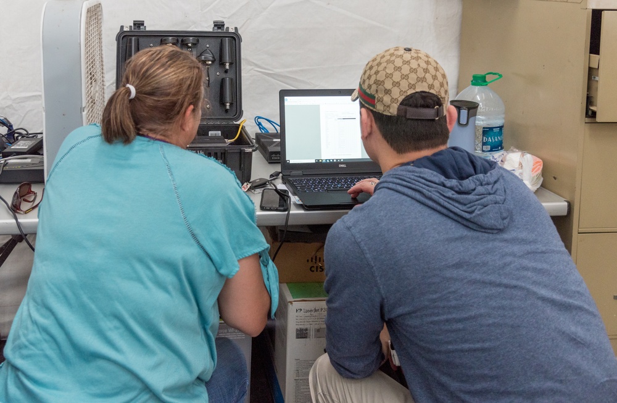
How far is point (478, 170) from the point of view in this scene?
39.7 inches

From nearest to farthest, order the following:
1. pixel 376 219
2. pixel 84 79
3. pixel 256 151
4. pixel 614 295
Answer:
pixel 376 219
pixel 84 79
pixel 614 295
pixel 256 151

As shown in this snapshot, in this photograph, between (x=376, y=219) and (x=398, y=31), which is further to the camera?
(x=398, y=31)

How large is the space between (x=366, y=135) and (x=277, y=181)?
1.89 ft

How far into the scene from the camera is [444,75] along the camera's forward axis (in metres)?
1.10

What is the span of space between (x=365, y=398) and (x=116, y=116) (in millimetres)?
707

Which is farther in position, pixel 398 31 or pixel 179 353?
pixel 398 31

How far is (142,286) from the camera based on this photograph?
923 millimetres

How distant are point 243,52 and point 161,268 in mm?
1300

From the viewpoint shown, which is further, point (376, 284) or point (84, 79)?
point (84, 79)

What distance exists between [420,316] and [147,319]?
42 cm

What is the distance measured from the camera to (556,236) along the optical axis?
101cm

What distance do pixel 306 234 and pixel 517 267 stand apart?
2.40 ft

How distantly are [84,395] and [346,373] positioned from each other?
1.59 ft

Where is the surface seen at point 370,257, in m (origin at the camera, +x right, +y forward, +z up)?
(0.10, 0.94, -0.09)

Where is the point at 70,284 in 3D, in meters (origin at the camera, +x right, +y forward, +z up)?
(-0.36, 0.92, -0.13)

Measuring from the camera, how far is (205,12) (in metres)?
2.03

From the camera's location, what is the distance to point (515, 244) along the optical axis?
3.07 feet

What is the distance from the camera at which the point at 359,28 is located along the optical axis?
2.12 meters

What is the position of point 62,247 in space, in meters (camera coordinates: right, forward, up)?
(-0.38, 0.93, -0.07)

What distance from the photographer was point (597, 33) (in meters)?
1.48

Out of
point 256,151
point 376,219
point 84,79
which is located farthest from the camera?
point 256,151

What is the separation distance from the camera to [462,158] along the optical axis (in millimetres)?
1004
